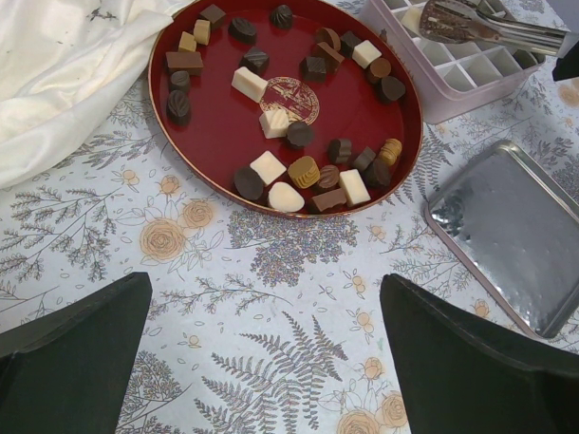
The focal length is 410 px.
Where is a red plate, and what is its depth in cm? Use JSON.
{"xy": [220, 142], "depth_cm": 41.2}
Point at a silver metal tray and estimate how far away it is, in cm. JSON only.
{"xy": [513, 227], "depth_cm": 46.2}
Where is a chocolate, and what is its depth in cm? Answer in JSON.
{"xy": [240, 28], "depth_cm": 46.2}
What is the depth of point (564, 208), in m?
0.492
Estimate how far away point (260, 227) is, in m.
0.391
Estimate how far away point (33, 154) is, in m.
0.317
